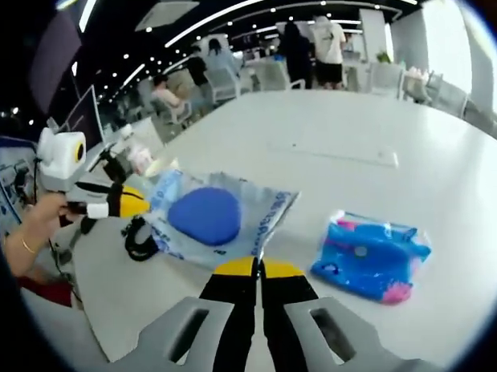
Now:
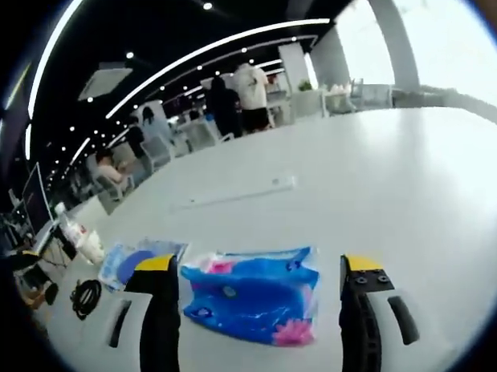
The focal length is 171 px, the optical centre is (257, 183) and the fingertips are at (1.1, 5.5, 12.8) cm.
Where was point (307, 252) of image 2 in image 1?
[415, 232]
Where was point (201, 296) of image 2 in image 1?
[331, 252]
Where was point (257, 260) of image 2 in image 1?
[377, 226]
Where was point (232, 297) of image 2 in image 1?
[362, 256]
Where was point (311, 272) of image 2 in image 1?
[426, 248]
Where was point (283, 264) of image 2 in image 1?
[399, 236]
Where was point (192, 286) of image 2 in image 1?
[325, 242]
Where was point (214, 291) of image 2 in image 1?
[346, 249]
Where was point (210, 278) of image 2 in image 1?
[351, 237]
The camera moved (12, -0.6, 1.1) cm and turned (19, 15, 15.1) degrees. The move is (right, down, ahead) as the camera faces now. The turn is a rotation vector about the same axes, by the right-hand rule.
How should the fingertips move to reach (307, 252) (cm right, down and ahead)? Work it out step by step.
Same point in image 1: (415, 232)
Lens distortion: too large to triangulate
Depth by eye ≈ 15.4 cm
Right of the camera ≈ 4.9 cm
Down from the camera ≈ 6.9 cm
Offset = (right, down, depth) - fingertips = (4.9, 6.9, 15.4) - (1.1, 5.5, 12.8) = (3.8, 1.4, 2.6) cm
Is that point where the fingertips would close? no
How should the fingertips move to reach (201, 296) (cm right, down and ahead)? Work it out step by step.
Same point in image 1: (331, 252)
Lens distortion: too large to triangulate
Depth by eye ≈ 14.1 cm
Right of the camera ≈ -5.8 cm
Down from the camera ≈ 11.6 cm
Offset = (right, down, depth) - fingertips = (-5.8, 11.6, 14.1) - (1.1, 5.5, 12.8) = (-6.9, 6.1, 1.3) cm
Is that point where the fingertips would close? no
